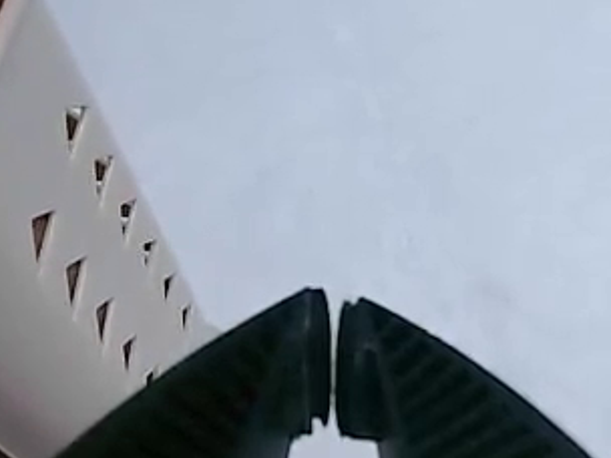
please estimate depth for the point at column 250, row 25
381 millimeters
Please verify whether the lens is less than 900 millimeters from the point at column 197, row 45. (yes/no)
Yes
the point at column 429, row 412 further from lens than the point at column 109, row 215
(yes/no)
No
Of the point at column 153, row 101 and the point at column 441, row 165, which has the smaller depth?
The point at column 441, row 165
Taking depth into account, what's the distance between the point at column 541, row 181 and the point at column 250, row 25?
145 millimeters
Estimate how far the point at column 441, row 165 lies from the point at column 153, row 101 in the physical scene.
123 millimeters
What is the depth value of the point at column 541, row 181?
307 millimeters
